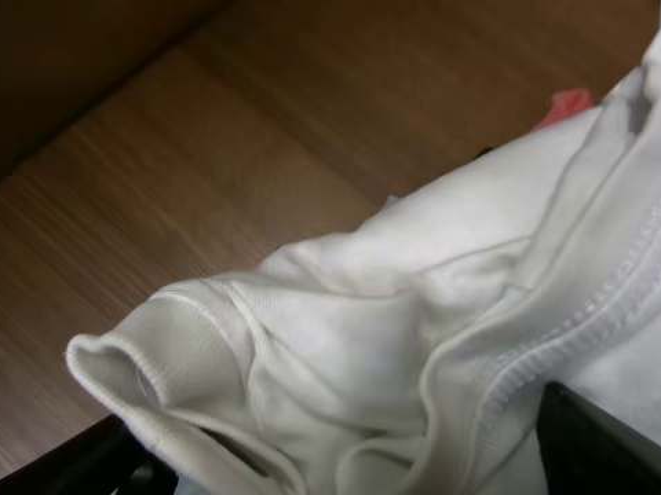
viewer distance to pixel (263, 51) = 31.2 centimetres
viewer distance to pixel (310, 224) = 27.8 centimetres
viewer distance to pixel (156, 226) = 27.8 centimetres
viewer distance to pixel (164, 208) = 28.1 centimetres
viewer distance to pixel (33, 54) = 25.5 centimetres
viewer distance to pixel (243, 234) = 27.6 centimetres
